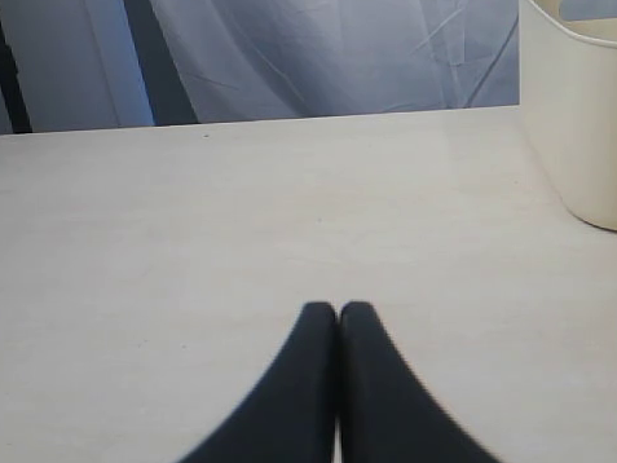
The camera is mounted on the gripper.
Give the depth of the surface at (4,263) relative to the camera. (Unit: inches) Approx. 20.1in
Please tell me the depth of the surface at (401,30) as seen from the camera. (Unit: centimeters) Approx. 78.2cm
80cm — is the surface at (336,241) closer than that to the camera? Yes
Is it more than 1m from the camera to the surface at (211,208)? No
